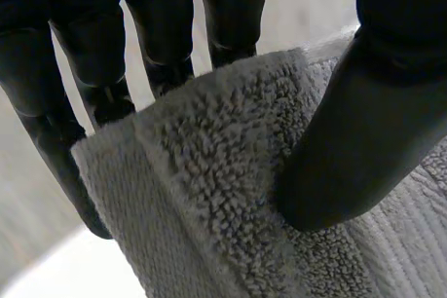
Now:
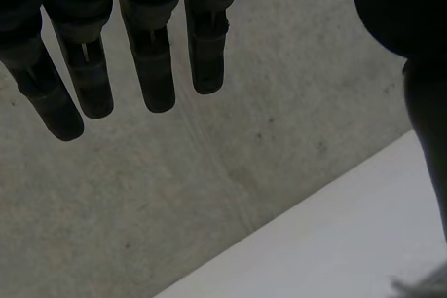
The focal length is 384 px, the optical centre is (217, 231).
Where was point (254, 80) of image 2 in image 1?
out of view
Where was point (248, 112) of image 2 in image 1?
out of view
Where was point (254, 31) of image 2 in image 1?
out of view
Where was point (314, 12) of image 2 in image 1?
out of view
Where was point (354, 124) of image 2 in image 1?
out of view
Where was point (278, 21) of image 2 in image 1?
out of view
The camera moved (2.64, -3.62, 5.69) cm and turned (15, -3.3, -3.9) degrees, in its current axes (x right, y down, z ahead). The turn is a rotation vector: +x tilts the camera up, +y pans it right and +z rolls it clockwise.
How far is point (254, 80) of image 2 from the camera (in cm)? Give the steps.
Same point in image 1: out of view, so can't triangulate
Estimated depth ~ 69.7 cm
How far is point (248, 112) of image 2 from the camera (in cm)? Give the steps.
Same point in image 1: out of view, so can't triangulate
Estimated depth ~ 69.9 cm
